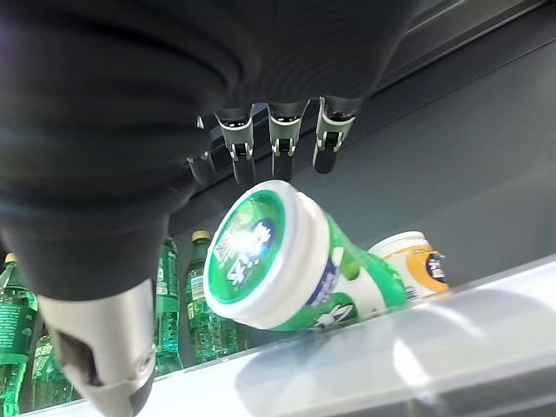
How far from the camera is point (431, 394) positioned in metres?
0.082

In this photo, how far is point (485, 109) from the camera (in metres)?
0.392

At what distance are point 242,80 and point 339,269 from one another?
0.295 feet

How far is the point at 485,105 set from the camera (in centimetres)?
39.3

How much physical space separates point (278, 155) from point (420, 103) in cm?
39.4

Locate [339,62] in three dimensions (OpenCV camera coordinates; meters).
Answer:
(0.020, -0.043, 0.072)

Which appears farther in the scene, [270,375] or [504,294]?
[270,375]

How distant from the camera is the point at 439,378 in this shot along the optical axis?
83 millimetres

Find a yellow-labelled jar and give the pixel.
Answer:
[416, 260]

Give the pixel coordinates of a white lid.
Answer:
(287,260)

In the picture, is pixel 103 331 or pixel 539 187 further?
pixel 539 187

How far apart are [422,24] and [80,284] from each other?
0.525 metres

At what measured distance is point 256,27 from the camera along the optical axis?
2.17 inches

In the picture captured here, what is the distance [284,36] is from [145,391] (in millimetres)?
120

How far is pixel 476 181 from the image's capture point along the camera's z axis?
38.8cm

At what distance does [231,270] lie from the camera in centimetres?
12.7

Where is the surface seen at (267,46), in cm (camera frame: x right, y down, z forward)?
(0.1, -4.0, 6.1)

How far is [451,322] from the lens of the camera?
0.300 feet

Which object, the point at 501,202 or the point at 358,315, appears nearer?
the point at 358,315
